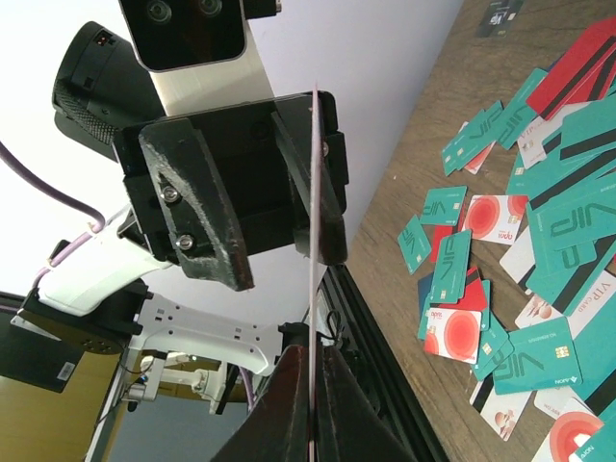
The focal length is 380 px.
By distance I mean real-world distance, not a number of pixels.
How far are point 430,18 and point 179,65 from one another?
69.5cm

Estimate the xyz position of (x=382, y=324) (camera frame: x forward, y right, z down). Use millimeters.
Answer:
(577, 118, 144)

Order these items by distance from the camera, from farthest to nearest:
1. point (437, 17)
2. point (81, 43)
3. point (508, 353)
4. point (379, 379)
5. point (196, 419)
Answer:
point (196, 419) > point (437, 17) > point (379, 379) > point (508, 353) > point (81, 43)

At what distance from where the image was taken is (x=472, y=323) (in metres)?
0.401

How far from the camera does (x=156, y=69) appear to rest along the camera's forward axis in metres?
0.146

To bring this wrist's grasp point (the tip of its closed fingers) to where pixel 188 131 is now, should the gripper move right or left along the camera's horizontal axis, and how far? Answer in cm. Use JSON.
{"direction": "left", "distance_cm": 4.5}

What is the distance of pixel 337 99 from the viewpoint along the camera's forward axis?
0.725 m

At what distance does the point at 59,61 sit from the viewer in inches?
22.53

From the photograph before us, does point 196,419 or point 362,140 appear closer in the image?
point 362,140

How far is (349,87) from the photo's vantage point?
0.718 metres

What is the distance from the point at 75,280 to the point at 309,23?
567mm

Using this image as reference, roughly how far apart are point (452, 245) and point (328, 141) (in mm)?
341

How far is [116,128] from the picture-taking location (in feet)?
0.706

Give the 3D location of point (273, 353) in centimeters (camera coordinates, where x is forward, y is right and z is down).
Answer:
(51.6, -4.4, 16.9)

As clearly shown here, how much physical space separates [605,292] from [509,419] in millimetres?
138

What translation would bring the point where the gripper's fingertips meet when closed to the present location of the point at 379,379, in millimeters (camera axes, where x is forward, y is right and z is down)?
(438, 103, 178)

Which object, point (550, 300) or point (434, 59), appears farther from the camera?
point (434, 59)

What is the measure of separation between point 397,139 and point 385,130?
0.033m

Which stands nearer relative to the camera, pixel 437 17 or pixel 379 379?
pixel 379 379

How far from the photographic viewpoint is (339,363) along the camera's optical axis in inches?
3.14

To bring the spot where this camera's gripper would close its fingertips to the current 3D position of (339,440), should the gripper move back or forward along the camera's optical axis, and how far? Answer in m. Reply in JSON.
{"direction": "back", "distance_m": 0.040}

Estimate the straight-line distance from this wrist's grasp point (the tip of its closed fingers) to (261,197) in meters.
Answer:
0.096

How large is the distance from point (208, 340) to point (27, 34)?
522 millimetres

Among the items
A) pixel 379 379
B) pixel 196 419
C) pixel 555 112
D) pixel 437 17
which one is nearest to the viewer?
pixel 555 112

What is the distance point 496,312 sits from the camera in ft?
1.252

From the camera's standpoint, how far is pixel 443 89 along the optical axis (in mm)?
612

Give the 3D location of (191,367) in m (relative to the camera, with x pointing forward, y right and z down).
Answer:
(1.493, -0.460, 0.544)
